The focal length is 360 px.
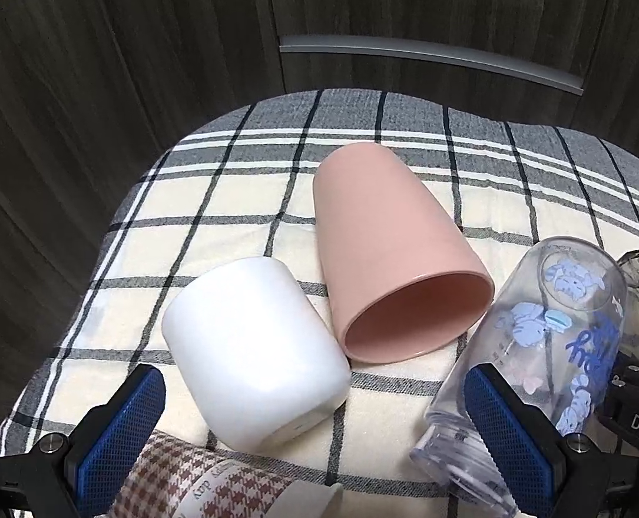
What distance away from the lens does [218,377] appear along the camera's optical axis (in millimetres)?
126

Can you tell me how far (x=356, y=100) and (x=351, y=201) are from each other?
0.207 meters

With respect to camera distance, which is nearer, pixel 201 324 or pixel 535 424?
pixel 535 424

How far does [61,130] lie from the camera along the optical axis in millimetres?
551

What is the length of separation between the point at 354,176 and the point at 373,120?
0.158 metres

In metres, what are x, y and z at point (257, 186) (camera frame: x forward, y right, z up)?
(0.267, -0.047, 0.055)

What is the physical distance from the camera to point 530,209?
0.775 ft

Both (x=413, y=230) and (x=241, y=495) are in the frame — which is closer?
(x=241, y=495)

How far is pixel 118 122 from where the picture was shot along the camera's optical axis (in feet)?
2.332

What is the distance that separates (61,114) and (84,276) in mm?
360

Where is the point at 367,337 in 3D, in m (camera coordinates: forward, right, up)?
(0.174, 0.023, -0.039)

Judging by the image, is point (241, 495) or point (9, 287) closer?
point (241, 495)

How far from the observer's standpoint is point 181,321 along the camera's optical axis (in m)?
0.138

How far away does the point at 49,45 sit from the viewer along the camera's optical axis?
0.448m

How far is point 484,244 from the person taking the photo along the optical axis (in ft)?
0.723

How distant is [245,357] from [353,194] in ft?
0.303

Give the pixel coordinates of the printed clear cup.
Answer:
[542,354]

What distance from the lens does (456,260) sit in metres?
0.132
